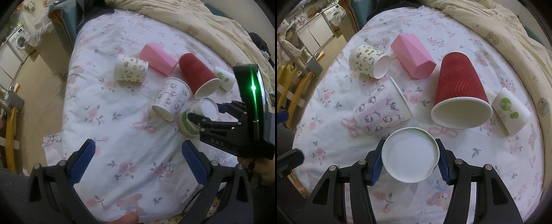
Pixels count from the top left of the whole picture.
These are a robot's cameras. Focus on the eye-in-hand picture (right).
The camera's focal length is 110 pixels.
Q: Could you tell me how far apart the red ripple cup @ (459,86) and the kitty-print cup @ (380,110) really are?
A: 3.9 in.
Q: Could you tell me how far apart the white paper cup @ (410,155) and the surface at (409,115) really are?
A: 2.5 in.
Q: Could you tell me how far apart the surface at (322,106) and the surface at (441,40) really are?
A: 14.8 in.
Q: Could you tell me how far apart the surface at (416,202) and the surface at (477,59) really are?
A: 14.1 in.
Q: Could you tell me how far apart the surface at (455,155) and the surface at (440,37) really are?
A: 13.2 in.
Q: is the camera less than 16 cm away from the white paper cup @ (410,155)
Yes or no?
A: Yes.
